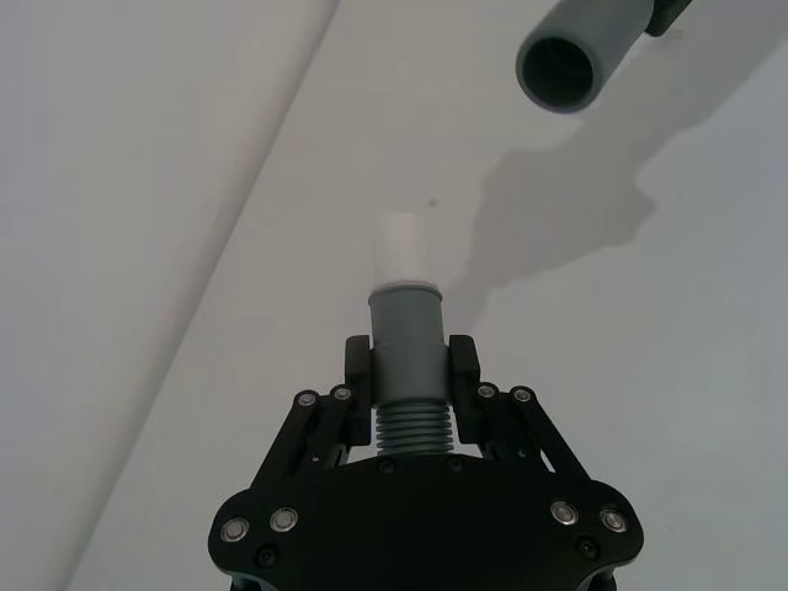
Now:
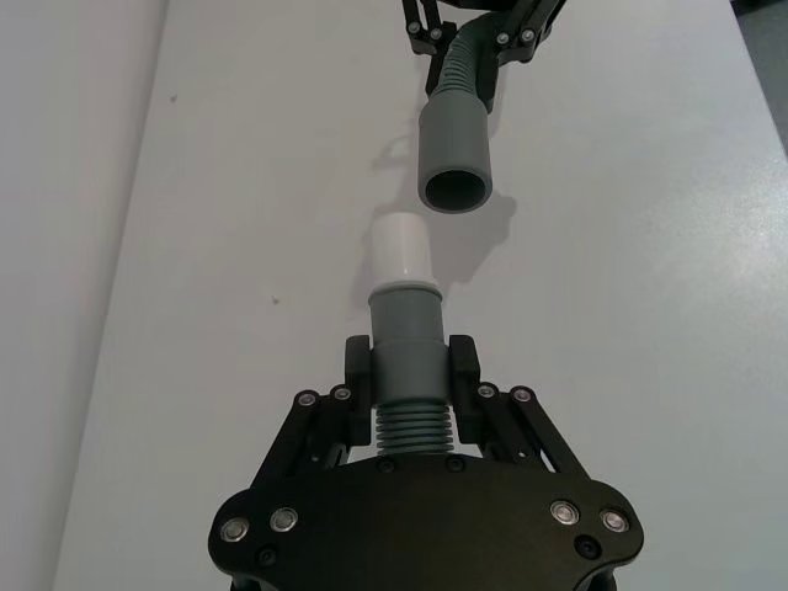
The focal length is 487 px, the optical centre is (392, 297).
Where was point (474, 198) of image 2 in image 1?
moved
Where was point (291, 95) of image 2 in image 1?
out of view
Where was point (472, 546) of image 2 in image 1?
on the gripper
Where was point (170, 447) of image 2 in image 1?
[297, 320]
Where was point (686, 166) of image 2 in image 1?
out of view
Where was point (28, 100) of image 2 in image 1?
out of view
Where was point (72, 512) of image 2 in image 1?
[197, 350]
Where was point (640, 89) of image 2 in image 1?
out of view
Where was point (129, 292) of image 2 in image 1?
[294, 164]
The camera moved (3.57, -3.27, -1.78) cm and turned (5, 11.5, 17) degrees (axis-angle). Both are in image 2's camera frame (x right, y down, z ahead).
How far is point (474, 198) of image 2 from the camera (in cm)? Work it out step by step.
Match in image 1: it moved, so can't triangulate
Depth by eye ≈ 18.6 cm
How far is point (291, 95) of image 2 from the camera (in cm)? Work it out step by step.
Match in image 1: out of view, so can't triangulate
Depth by eye ≈ 43.0 cm
